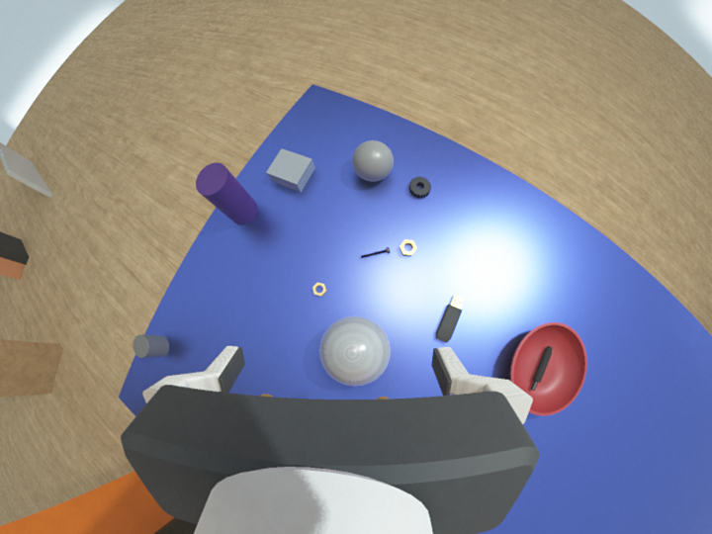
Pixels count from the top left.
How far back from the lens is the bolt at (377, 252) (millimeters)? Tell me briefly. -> Looks like 332 mm.
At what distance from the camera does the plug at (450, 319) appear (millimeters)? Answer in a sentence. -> The plug at (450, 319) sits about 309 mm away.
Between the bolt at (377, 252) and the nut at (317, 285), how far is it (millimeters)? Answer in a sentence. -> It comes to 73 mm.
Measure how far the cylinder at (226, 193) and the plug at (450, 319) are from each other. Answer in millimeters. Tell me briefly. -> approx 262 mm
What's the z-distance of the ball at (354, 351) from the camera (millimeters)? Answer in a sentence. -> I'd say 251 mm.
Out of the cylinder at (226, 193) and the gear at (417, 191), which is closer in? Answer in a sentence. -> The cylinder is in front.
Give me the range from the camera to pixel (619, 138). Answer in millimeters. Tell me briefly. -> Looks like 1183 mm.
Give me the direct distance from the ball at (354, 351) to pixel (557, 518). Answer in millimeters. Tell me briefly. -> Looks like 374 mm.
